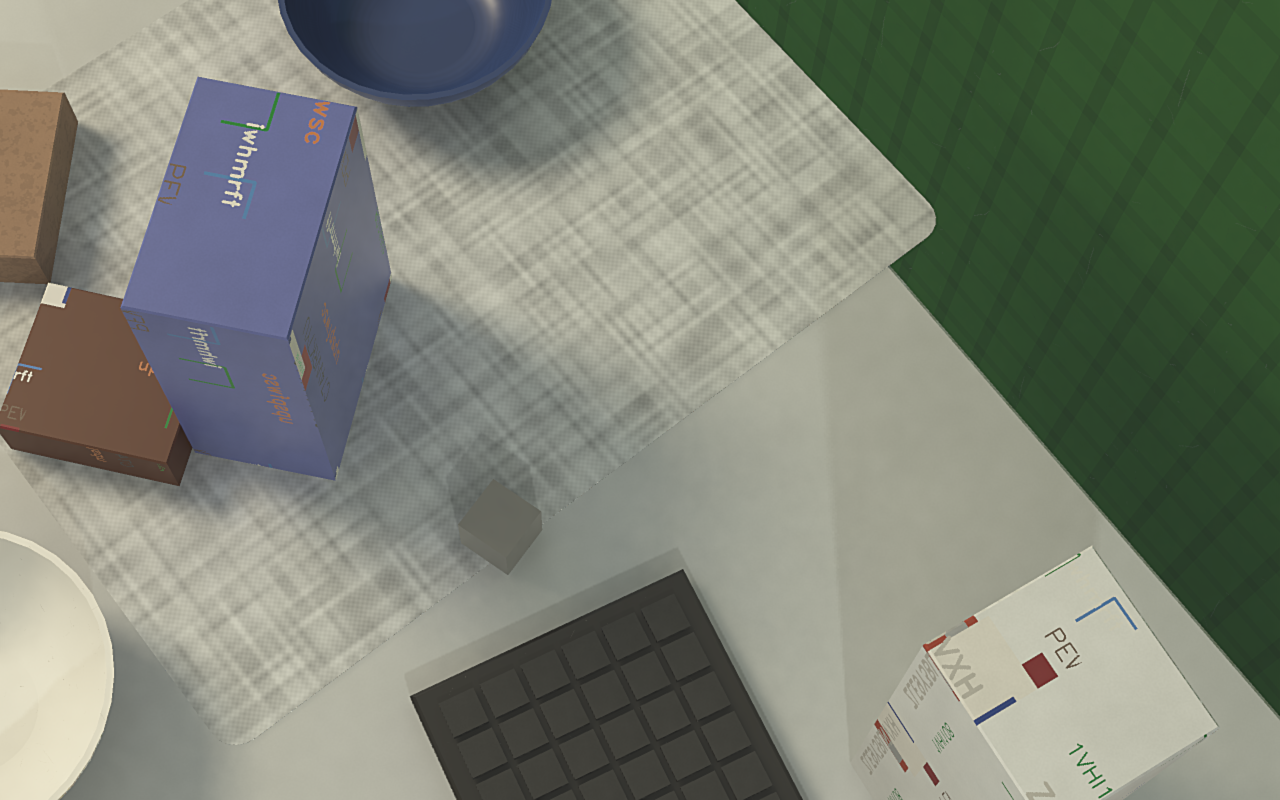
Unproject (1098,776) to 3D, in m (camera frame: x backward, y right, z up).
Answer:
(-0.642, 0.150, -0.123)

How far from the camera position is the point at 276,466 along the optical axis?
0.88 m

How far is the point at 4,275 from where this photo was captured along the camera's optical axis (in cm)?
90.3

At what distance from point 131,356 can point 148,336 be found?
11.3 cm

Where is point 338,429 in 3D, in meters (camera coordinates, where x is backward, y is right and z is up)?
(-0.861, -0.133, -0.013)

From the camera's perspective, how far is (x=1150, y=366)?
141.3 cm

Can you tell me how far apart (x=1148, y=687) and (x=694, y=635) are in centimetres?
23.6

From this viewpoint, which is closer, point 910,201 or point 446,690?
point 446,690

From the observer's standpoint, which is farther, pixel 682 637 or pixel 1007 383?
pixel 1007 383

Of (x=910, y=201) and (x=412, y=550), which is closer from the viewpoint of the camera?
(x=412, y=550)

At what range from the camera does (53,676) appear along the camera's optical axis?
83.7 cm

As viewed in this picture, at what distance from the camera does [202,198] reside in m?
0.76

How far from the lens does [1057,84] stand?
130.1cm

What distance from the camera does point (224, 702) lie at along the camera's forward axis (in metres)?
0.84

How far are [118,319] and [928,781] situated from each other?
0.41 meters

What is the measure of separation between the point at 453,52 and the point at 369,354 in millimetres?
165

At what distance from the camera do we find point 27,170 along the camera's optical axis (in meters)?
0.90
